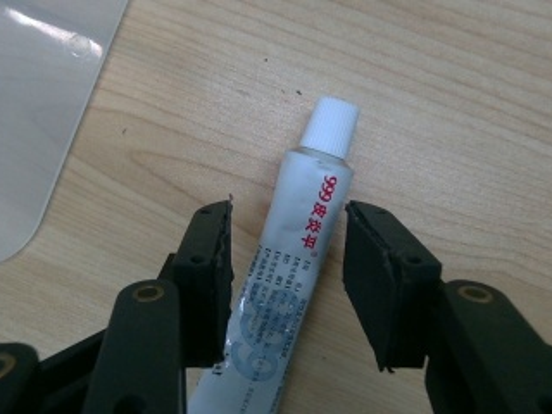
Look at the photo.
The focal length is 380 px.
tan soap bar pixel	not in view
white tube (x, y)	[299, 259]
